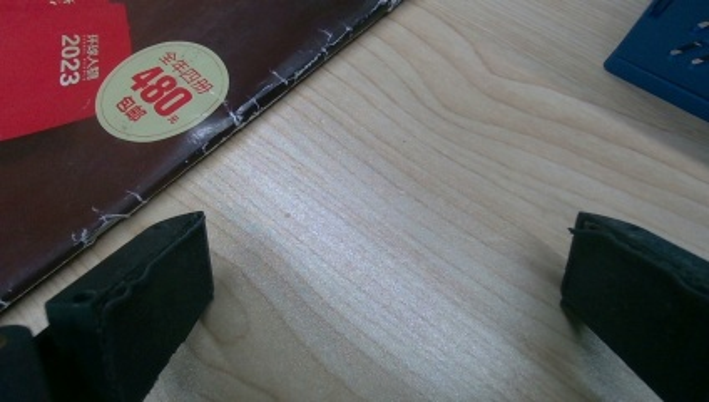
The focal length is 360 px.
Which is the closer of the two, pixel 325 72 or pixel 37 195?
pixel 37 195

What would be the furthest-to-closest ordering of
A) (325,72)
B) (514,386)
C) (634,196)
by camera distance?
(325,72)
(634,196)
(514,386)

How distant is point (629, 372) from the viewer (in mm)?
86

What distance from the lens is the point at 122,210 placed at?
0.334 feet

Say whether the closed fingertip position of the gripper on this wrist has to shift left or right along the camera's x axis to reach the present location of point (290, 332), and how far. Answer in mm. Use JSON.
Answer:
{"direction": "left", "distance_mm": 25}

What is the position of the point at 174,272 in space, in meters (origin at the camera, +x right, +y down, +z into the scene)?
(-0.034, 0.014, 0.068)

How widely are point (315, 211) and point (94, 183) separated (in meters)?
0.064

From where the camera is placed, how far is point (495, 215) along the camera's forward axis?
0.105 m

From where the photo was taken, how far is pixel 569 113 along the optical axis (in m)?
0.122

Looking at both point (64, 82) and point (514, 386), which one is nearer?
point (514, 386)

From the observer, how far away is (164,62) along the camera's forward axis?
12.4 cm

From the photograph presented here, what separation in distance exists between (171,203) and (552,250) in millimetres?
110

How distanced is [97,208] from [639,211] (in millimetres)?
155

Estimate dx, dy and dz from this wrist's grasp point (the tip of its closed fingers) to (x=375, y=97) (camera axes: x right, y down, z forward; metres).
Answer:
(-0.001, -0.042, 0.013)

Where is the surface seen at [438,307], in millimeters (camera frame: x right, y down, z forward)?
(22, 28, 94)

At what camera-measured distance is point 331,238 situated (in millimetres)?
103

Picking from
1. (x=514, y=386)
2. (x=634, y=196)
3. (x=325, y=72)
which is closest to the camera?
(x=514, y=386)

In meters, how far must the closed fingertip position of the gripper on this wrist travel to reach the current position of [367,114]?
0.037

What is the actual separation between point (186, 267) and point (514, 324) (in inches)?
3.10

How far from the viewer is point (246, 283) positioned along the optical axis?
97mm

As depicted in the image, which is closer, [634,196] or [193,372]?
[193,372]

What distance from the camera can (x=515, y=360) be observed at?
0.288ft

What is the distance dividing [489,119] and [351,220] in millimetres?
58

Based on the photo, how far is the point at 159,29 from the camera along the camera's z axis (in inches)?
5.19

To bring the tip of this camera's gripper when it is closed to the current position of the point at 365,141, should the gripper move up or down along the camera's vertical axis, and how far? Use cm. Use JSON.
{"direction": "up", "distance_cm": 2.6}

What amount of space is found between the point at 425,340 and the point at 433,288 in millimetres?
13

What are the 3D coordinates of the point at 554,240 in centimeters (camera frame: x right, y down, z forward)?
(5.6, 1.1, 10.2)
